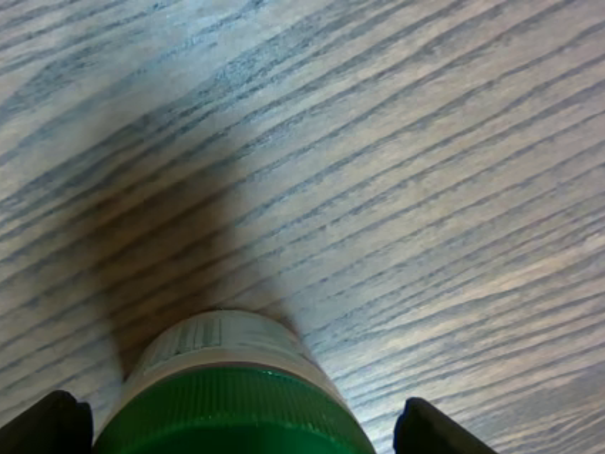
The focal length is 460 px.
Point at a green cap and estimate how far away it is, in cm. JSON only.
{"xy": [232, 440], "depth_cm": 7.7}
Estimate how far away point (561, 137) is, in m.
0.156
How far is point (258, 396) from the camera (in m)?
0.086
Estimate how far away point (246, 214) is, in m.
0.151
